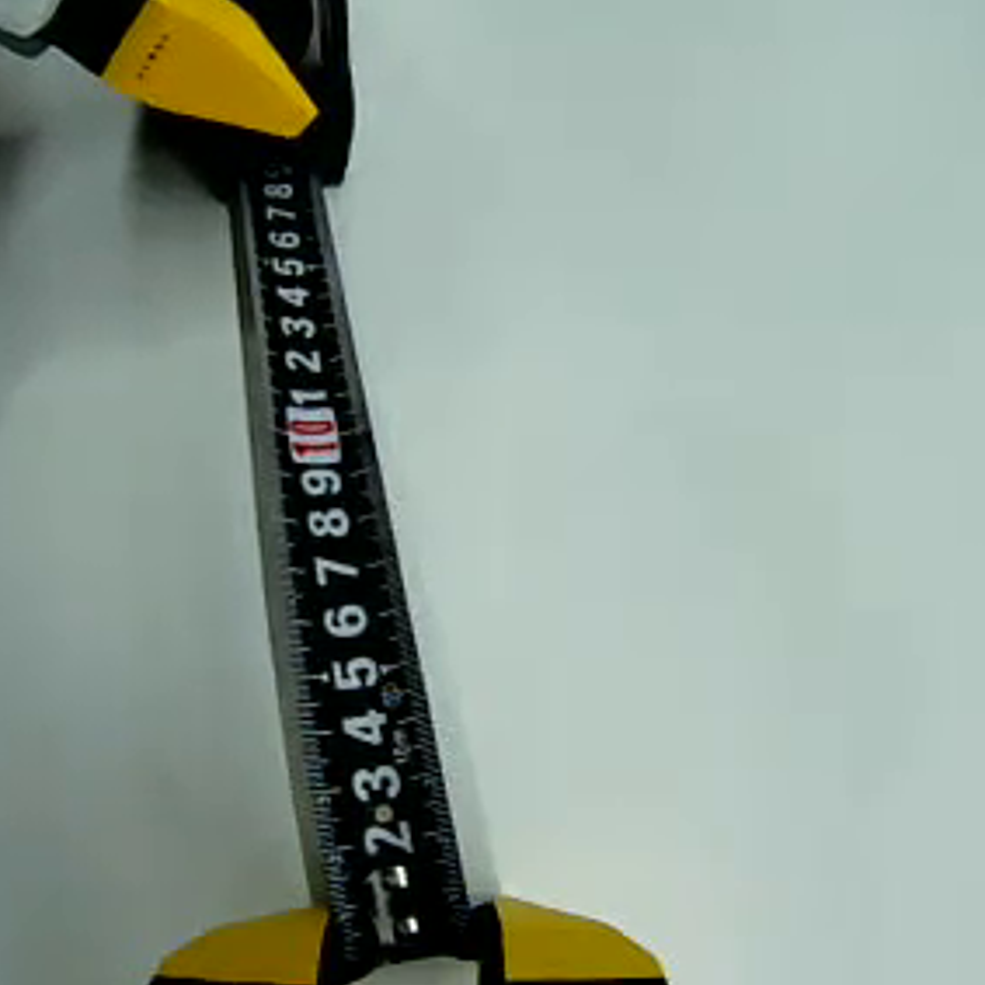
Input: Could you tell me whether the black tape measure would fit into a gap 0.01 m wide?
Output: no
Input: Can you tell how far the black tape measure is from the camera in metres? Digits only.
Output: 0.122
